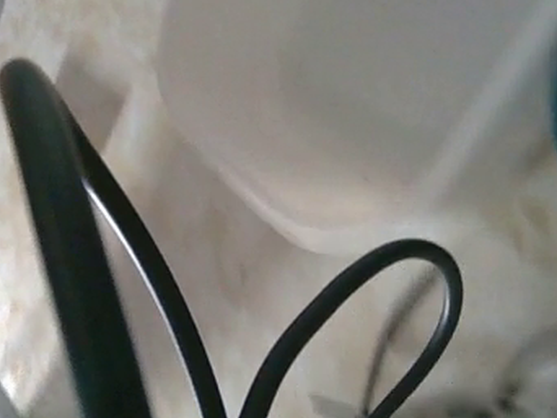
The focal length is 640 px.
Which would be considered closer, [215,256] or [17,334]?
[215,256]

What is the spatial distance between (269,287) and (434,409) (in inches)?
3.86

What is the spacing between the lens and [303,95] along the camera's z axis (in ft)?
1.009

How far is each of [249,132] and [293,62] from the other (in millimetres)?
44

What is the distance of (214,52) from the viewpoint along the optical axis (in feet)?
0.954

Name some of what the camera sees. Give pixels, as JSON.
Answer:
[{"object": "black cable", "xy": [72, 287]}]

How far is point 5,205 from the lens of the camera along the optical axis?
0.504 m

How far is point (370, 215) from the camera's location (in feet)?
0.913

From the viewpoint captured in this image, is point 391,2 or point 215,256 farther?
point 215,256

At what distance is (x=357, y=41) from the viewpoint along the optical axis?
0.292 metres

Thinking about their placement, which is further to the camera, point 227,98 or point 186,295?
point 186,295

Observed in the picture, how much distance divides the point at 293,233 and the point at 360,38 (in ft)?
0.377

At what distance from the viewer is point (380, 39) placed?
285 millimetres

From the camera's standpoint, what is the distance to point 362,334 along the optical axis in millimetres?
272

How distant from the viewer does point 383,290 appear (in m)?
0.268

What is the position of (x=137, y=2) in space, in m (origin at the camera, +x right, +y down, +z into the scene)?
(-0.091, -0.133, 0.416)

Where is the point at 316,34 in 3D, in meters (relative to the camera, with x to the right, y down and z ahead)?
(0.017, -0.080, 0.307)

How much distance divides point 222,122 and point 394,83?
7.4cm
